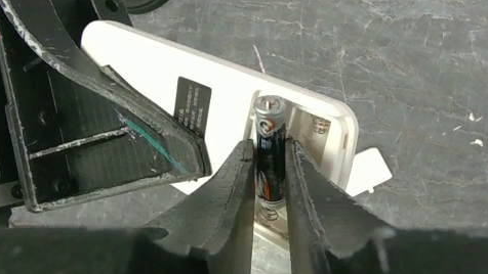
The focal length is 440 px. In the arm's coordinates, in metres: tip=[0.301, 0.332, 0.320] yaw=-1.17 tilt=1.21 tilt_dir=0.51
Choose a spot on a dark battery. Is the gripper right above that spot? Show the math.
Dark battery: pixel (271, 106)
Going straight down, the gripper lands at: (358, 208)
Offset right in the image ≈ 0.005 m, ignoring height (the point only appears left of the landing spot because of the viewpoint)
Offset up in the image ≈ 0.011 m
Image right, in the arm's axes = (cos(yaw), sin(yaw)) = (cos(-1.17), sin(-1.17)) = (0.390, -0.921)
Image up, in the arm's axes = (-sin(yaw), cos(yaw)) = (0.921, 0.390)
Move = offset right * image right + offset up * image up = 0.005 * (0.390, -0.921) + 0.011 * (0.921, 0.390) = (0.012, 0.000) m
New position = tip + move = (0.301, 0.332) + (0.012, 0.000) = (0.313, 0.332) m
Distance to move = sqrt(0.012^2 + 0.000^2) = 0.012 m
Lined up (within 0.02 m)? 0.012 < 0.02, so yes
